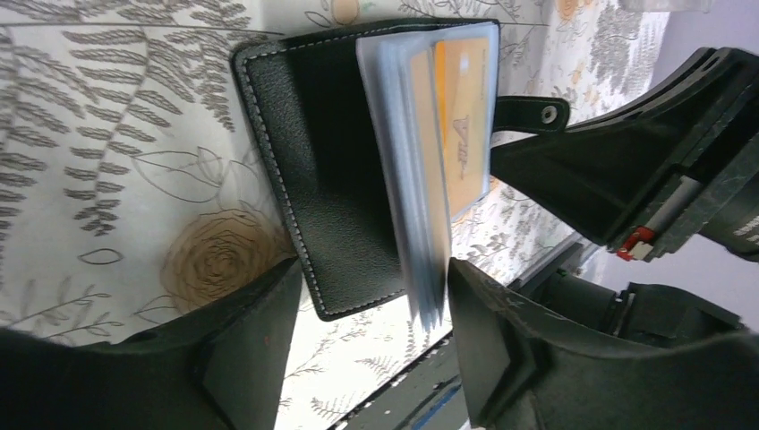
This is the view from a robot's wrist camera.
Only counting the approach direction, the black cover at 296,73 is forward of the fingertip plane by 0.033 m.
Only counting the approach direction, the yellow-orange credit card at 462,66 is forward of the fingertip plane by 0.085 m.
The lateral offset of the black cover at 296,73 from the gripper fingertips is 0.025 m to the left.
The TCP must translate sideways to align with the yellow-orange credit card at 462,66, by 0.039 m to the right.
